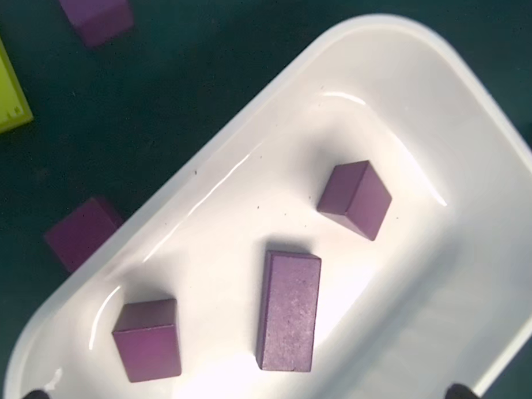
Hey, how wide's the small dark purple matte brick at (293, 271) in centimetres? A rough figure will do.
3
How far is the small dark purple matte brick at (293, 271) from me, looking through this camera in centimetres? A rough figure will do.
21
